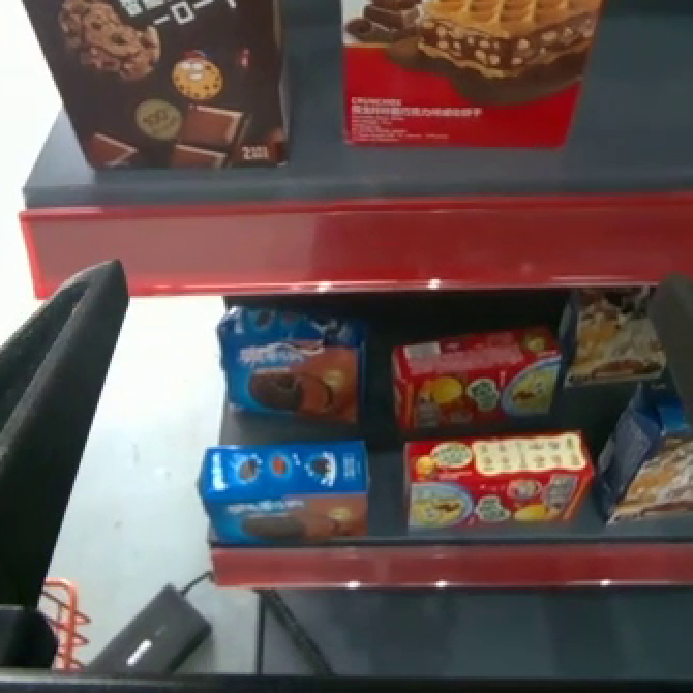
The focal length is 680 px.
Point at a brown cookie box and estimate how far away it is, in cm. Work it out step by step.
Location: (154, 17)
Edges: (46, 57), (282, 57)
Size in pixels = 282 - 46 = 236 px
Real size: about 8.9 cm
Distance from the camera = focal length * real size / size in pixels = 680 * 8.9 / 236 = 25.6 cm
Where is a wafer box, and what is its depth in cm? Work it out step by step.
Location: (470, 19)
Edges: (344, 47), (590, 47)
Size in pixels = 590 - 344 = 246 px
Real size: about 9.3 cm
Distance from the camera = focal length * real size / size in pixels = 680 * 9.3 / 246 = 25.7 cm
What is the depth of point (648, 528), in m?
0.57
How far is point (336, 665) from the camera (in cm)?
85.1
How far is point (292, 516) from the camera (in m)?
0.54
